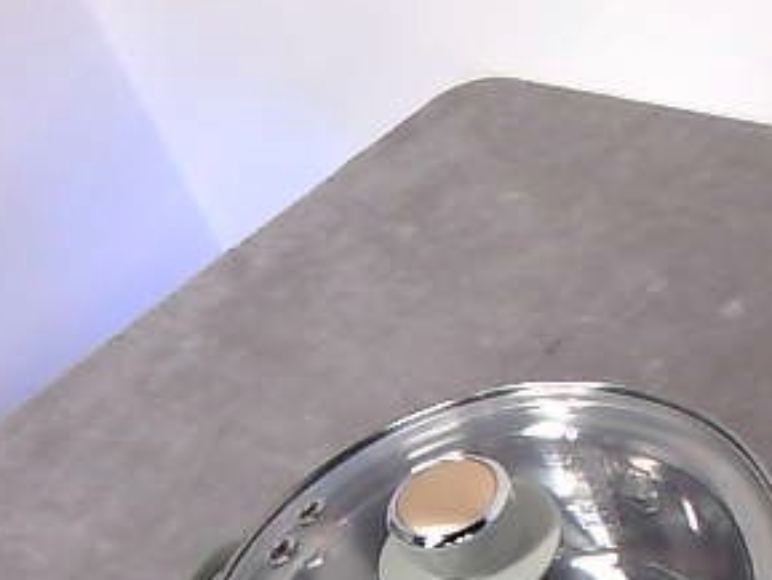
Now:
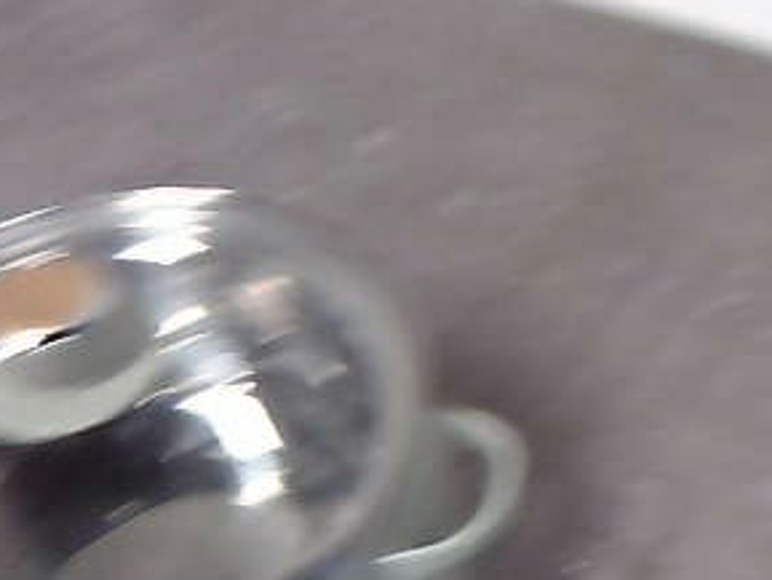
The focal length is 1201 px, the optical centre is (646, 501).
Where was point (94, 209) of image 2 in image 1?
[491, 399]
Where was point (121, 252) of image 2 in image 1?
[517, 437]
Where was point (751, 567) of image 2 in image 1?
out of view
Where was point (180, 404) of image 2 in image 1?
[564, 574]
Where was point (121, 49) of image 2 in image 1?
[508, 235]
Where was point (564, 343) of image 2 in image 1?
out of view
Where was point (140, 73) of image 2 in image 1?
[524, 256]
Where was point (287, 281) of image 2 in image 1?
[667, 461]
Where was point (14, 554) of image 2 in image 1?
out of view
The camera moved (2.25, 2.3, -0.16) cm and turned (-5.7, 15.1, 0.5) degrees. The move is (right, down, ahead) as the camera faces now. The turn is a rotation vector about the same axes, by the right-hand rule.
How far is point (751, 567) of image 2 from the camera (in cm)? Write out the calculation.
Same point in image 1: out of view, so can't triangulate
Estimated depth ≈ 55.9 cm
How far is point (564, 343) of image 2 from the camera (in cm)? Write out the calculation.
Same point in image 1: out of view, so can't triangulate
Estimated depth ≈ 64.9 cm
